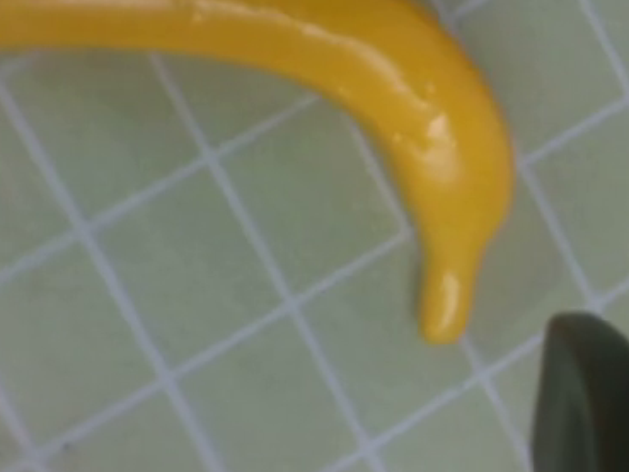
1. Give me the range from the camera to the surface at column 619, row 104. Reply in plain English.
Looking through the camera, the surface at column 619, row 104 is about 33 centimetres away.
2. Where along the depth axis is the surface at column 21, row 322, counting from the camera? Reply in plain English.
The depth of the surface at column 21, row 322 is 27 centimetres.
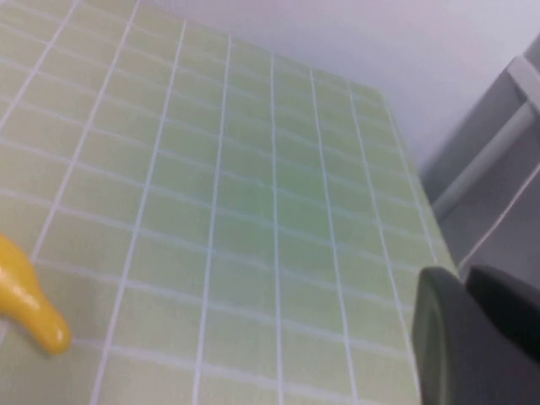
3. Give me the range from the camera to the surface at column 89, row 228. Reply in plain English.
Looking through the camera, the surface at column 89, row 228 is about 37 centimetres away.
4. Where along the depth axis is the surface at column 125, row 195, counting from the camera? Reply in plain English.
The depth of the surface at column 125, row 195 is 41 centimetres.
